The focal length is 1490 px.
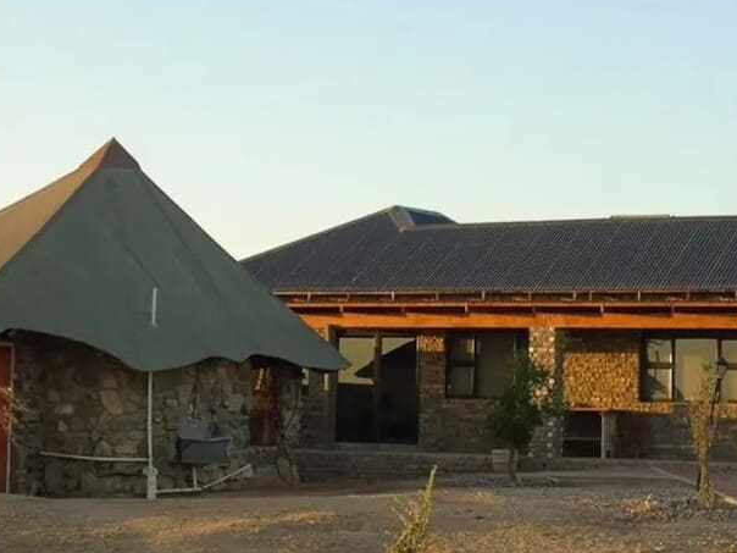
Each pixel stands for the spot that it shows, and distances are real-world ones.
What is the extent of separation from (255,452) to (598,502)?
6.91 m

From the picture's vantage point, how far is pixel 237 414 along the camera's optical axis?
20.5m

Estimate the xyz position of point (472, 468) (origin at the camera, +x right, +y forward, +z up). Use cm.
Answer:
(163, 2329, -299)

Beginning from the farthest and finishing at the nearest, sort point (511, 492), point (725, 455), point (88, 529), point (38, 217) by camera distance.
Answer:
point (725, 455) → point (38, 217) → point (511, 492) → point (88, 529)

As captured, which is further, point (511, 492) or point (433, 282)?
point (433, 282)

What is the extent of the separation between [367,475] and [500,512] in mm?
9499

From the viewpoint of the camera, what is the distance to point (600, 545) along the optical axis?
12492mm

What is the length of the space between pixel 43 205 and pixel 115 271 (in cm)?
206

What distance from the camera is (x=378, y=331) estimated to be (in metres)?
27.5

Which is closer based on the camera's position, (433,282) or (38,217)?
(38,217)

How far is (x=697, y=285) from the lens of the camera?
24.1 metres

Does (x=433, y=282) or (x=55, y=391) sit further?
(x=433, y=282)

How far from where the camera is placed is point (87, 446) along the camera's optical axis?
18.4 meters

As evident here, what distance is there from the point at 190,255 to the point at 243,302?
0.98 m

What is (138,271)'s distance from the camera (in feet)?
64.9

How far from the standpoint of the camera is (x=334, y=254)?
29.2 m

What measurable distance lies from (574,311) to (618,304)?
0.79 m

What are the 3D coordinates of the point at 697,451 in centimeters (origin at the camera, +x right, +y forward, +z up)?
(358, 1610, -190)

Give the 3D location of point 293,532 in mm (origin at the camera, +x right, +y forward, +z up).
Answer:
(-654, 13216, -2248)

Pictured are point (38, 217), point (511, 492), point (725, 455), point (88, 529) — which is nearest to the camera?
point (88, 529)

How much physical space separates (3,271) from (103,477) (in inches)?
109

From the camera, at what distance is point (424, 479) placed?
22.4 metres

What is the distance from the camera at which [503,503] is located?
15.5 m
